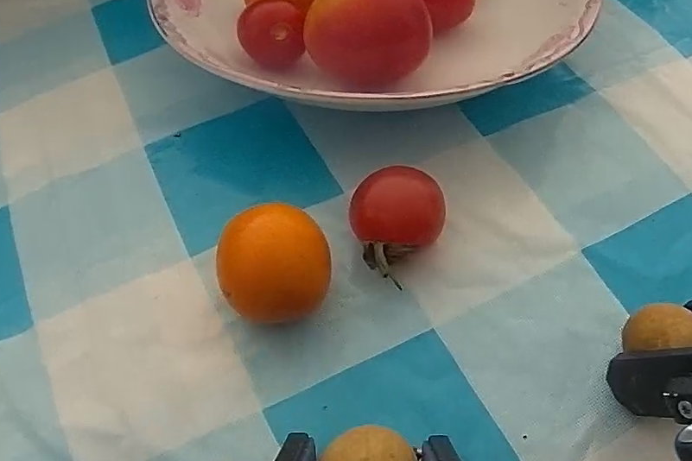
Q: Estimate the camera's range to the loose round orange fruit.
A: Roughly 16.8 centimeters.
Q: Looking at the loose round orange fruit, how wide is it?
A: Roughly 3.2 centimeters.
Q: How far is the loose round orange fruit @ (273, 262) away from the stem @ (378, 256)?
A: About 3.5 centimeters.
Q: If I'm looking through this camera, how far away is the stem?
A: Roughly 18.8 centimeters from the viewpoint.
